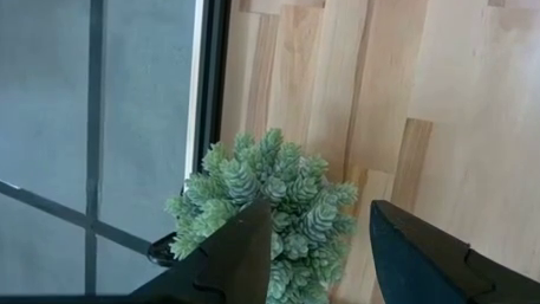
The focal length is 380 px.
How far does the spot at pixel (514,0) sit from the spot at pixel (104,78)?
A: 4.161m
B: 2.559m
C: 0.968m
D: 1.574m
D
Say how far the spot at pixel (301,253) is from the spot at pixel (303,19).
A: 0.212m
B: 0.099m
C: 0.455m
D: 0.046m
A
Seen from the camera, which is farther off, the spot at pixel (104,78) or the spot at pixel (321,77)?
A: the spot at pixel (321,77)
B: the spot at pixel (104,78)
B
